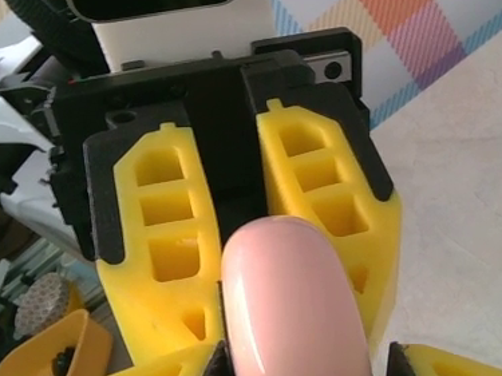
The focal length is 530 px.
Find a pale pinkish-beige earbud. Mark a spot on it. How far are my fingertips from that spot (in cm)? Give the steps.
Where the fingertips would meet: pixel (306, 372), depth ≈ 9.3 cm
Pale pinkish-beige earbud: pixel (299, 349), depth ≈ 7.9 cm
Ahead = object depth − fingertip depth = 7.9 − 9.3 = -1.4 cm
Right of the fingertips ≈ -0.1 cm
Down from the fingertips ≈ -0.9 cm
Total distance = √(ahead² + right² + down²) = √((-1.4)² + (-0.1)² + (-0.9)²) = 1.7 cm
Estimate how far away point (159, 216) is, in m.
0.118
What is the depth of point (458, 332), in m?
0.471
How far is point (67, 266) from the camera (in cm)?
96.3
